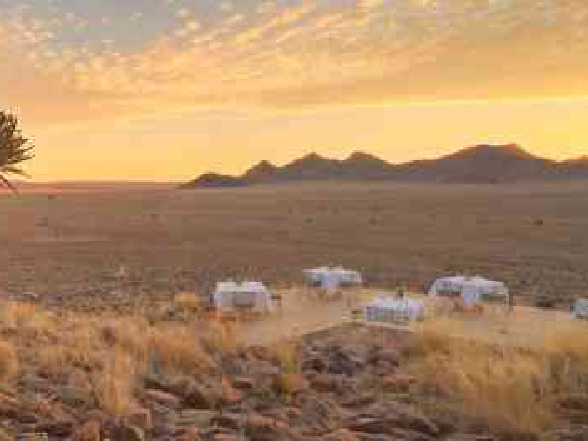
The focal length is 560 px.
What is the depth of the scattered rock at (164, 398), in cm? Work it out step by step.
Edge pixels: (143, 391), (180, 403)
Physical size ≈ 36.8 cm
Size in pixels = √((180 - 143)² + (403 - 391)²) = 39 px
Distance = focal length · physical size / size in pixels = 560 · 36.8 / 39 = 528.4 cm
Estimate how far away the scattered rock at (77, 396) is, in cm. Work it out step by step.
Edge pixels: (58, 393), (91, 396)
Physical size ≈ 31.7 cm
Size in pixels = √((91 - 58)² + (396 - 393)²) = 33 px
Distance = focal length · physical size / size in pixels = 560 · 31.7 / 33 = 537.9 cm
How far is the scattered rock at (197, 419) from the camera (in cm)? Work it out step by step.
Edge pixels: (178, 414), (218, 414)
Physical size ≈ 34.5 cm
Size in pixels = 218 - 178 = 40 px
Distance = focal length · physical size / size in pixels = 560 · 34.5 / 40 = 483.0 cm
